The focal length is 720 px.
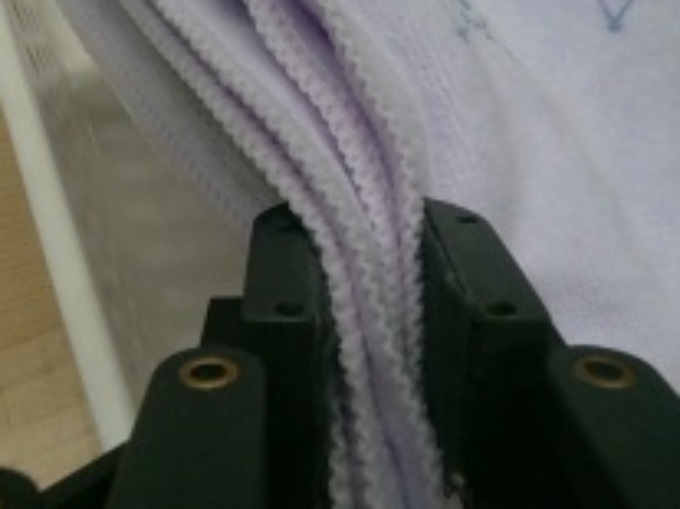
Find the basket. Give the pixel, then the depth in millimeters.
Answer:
[34,175], 108 millimeters

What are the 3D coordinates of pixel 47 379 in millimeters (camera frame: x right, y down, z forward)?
(-78, 33, 186)

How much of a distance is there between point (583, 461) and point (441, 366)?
24mm

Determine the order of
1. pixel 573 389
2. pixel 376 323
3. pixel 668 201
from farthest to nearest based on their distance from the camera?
pixel 668 201 → pixel 376 323 → pixel 573 389

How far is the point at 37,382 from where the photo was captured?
0.606 ft

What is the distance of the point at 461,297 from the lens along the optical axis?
8.0 cm

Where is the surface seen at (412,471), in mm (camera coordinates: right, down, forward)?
(9, 26, 89)

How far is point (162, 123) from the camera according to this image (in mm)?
112

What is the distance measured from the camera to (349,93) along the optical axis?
0.335ft

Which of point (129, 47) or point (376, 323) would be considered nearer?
point (376, 323)

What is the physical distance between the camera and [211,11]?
0.351ft

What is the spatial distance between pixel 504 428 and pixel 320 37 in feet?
0.20

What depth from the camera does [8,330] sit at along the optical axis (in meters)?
0.19

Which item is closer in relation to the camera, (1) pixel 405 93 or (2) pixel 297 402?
(2) pixel 297 402

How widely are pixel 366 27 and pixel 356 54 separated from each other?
0.045 ft

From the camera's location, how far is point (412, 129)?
101 millimetres

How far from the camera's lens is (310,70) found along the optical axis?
0.333ft

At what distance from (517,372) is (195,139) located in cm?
6.0
